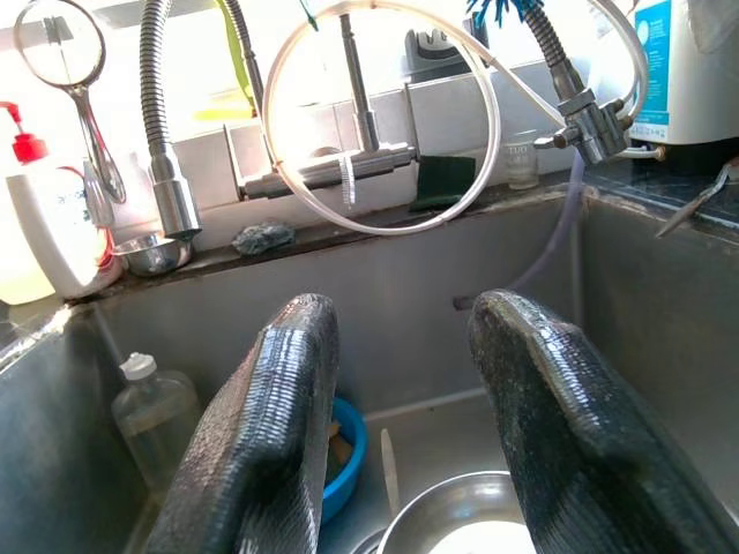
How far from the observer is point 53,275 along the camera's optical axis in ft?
1.467

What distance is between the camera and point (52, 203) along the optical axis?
434 millimetres

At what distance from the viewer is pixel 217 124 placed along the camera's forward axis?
51.5cm

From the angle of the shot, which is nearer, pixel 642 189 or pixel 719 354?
pixel 719 354

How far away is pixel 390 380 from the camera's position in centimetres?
53.3

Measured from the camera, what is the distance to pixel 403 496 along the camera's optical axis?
42.4 cm

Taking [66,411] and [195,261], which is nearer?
[66,411]

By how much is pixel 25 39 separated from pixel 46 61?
0.086 feet

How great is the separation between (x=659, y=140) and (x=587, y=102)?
15.7 cm

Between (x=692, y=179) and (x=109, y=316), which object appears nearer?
(x=692, y=179)

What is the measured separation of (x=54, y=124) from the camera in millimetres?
463

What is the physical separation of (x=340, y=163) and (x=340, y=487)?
0.300 m

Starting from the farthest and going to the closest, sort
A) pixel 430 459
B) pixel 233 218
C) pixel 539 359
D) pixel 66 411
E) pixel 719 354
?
pixel 233 218 → pixel 430 459 → pixel 66 411 → pixel 719 354 → pixel 539 359

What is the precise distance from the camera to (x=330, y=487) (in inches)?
15.92

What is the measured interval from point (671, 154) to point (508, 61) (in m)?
0.199

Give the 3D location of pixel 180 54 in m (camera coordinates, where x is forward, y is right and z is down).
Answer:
(0.501, -0.213, -0.243)

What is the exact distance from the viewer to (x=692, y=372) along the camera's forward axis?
35.9 centimetres

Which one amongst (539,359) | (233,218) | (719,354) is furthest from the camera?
(233,218)

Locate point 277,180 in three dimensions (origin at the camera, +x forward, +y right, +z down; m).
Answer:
(0.466, -0.098, -0.096)

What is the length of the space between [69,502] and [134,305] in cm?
18.8

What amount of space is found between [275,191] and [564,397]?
439 millimetres

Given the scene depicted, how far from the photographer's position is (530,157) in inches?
19.53

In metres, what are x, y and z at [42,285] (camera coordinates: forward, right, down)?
(0.475, -0.348, 0.011)
